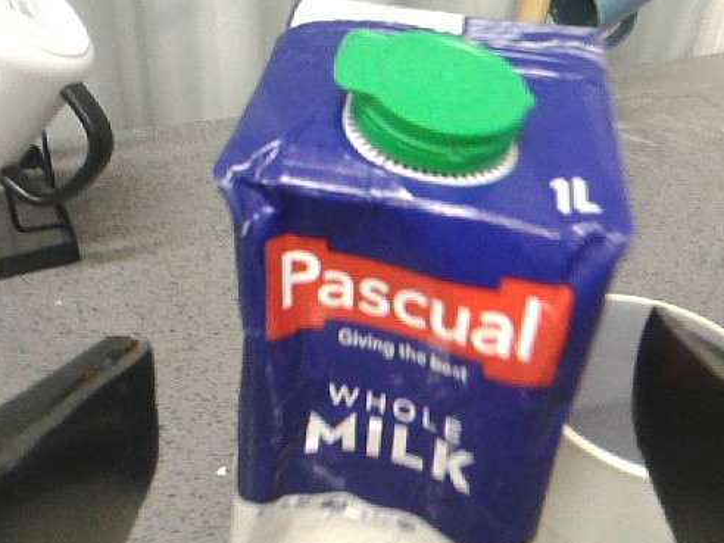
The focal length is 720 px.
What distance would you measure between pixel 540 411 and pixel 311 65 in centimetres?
7.6

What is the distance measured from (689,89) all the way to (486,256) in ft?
2.217

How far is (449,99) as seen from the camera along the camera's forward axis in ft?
0.376

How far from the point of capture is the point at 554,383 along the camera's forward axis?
0.122m

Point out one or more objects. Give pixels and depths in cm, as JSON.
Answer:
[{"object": "milk", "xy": [424, 277], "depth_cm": 11.8}]

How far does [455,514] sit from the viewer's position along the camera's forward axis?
0.149 m

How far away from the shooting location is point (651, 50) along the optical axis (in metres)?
0.819

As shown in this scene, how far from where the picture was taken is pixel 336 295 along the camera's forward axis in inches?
4.91

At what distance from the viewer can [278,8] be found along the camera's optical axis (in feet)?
1.923

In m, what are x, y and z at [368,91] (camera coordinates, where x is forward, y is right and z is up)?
(0.115, 0.001, 0.029)

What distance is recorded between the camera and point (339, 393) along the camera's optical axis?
0.138 m

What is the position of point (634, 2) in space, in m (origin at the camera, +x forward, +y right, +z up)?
(0.561, 0.220, 0.217)

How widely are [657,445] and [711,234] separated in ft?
1.382

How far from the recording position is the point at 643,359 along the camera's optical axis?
10.3cm

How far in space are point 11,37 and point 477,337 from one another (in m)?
0.280

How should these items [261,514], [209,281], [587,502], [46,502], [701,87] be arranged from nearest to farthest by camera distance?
1. [46,502]
2. [261,514]
3. [587,502]
4. [209,281]
5. [701,87]

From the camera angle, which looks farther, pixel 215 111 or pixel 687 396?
pixel 215 111

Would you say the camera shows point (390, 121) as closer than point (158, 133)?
Yes
